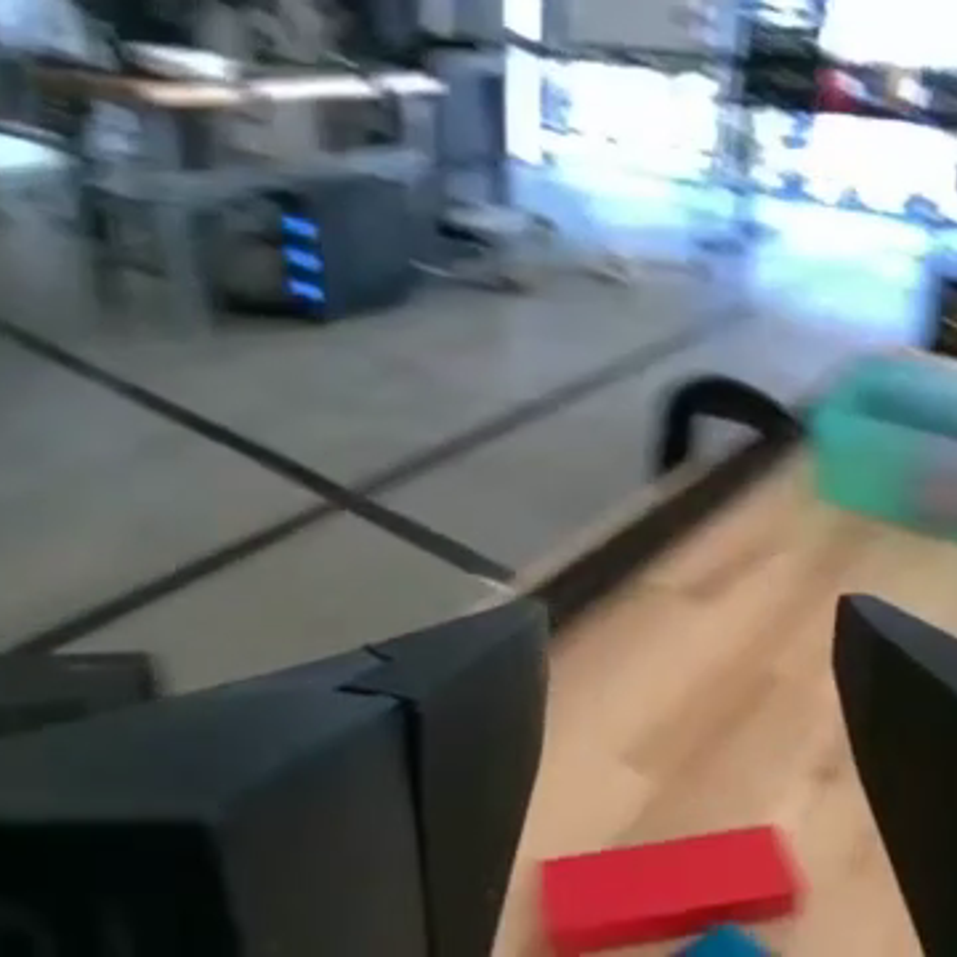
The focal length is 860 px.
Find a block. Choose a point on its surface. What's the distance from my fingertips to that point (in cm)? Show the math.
Where the fingertips would meet: pixel (689, 638), depth ≈ 11.0 cm
Block: pixel (649, 891), depth ≈ 29.6 cm
Ahead = object depth - fingertip depth = 29.6 - 11.0 = 18.6 cm
Right of the fingertips ≈ 0.4 cm
Down from the fingertips ≈ 12.0 cm
Distance = sqrt(ahead^2 + right^2 + down^2) = sqrt(18.6^2 + 0.4^2 + 12.0^2) = 22.1 cm
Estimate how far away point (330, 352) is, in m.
3.253
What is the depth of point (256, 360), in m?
3.167
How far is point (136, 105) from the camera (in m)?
3.001
